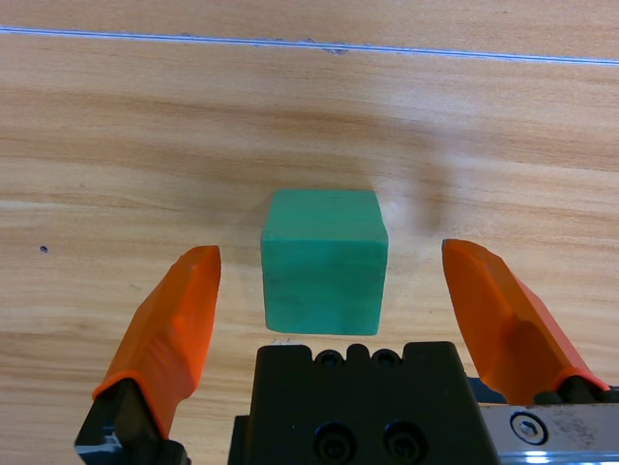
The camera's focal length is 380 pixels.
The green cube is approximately 4 cm in width.
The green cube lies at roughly 12 cm from the camera.
